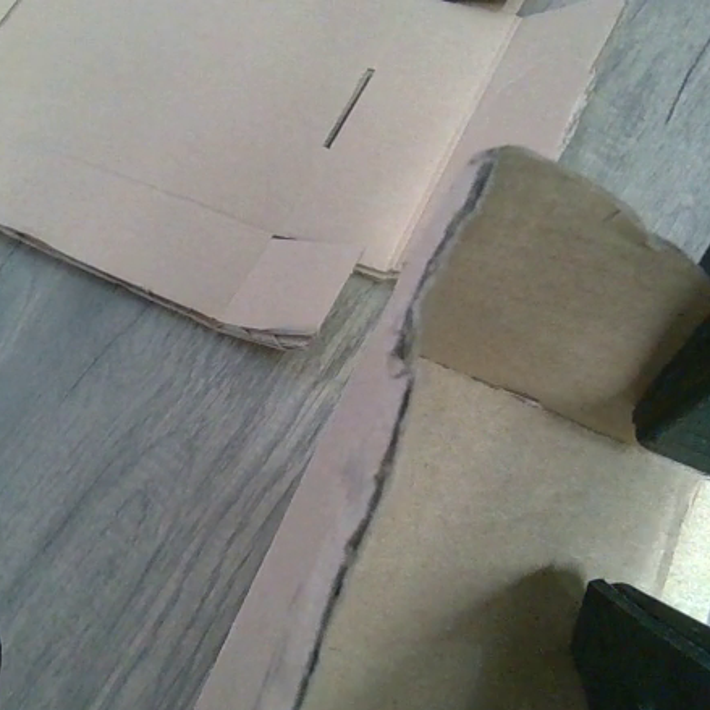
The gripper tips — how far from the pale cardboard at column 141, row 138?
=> It's 34 cm.
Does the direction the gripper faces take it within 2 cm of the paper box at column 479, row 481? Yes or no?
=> No
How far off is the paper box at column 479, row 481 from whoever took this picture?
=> 10 cm or so.
